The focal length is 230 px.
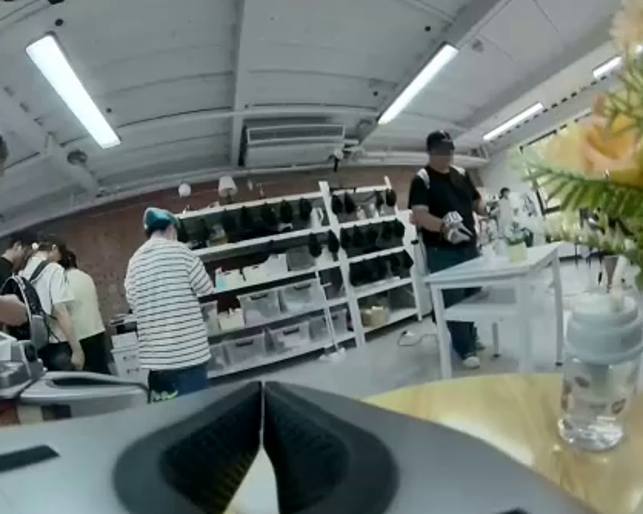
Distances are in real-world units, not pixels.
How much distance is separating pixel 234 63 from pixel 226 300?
2.416 m

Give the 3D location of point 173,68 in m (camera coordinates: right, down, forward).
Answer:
(-1.199, -1.708, 1.448)

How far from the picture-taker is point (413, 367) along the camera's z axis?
202.8cm

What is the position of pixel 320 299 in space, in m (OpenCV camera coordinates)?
(-0.002, 0.471, 2.577)

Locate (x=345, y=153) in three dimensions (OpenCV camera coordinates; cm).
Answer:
(40.6, -160.0, 349.9)

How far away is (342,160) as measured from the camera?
3.688 m

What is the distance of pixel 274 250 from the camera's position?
104.37 inches

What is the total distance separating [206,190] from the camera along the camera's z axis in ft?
9.512

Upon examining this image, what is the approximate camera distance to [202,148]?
271.4 centimetres

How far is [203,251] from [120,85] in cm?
183.9

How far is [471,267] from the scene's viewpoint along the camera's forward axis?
1.424 meters

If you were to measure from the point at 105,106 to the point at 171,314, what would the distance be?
2.224 m

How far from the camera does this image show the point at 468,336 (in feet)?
5.795

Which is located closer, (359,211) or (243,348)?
(243,348)

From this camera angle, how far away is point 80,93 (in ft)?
2.871

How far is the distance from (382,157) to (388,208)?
47.42 inches

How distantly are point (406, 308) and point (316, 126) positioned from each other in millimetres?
2794

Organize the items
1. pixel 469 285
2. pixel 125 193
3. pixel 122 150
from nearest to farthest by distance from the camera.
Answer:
1. pixel 469 285
2. pixel 122 150
3. pixel 125 193

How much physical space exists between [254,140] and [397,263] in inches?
95.14

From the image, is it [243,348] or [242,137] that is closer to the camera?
[243,348]

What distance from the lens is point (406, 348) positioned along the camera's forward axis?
243.5 centimetres

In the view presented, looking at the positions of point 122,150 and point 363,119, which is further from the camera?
point 363,119

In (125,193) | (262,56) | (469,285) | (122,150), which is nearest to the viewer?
(469,285)
